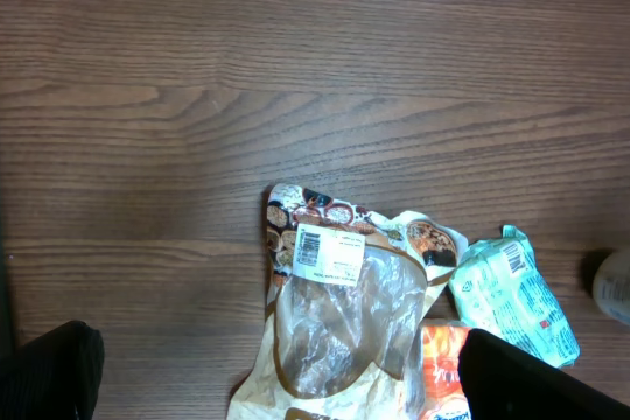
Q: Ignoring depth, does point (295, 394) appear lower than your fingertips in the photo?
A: Yes
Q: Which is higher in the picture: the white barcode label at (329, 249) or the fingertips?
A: The white barcode label at (329, 249)
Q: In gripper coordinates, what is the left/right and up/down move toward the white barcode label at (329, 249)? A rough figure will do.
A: Right 4 centimetres, down 7 centimetres
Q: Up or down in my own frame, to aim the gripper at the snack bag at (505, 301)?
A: Down
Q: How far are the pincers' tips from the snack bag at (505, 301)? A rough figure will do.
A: 29 centimetres
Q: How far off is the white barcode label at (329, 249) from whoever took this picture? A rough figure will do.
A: 27 centimetres
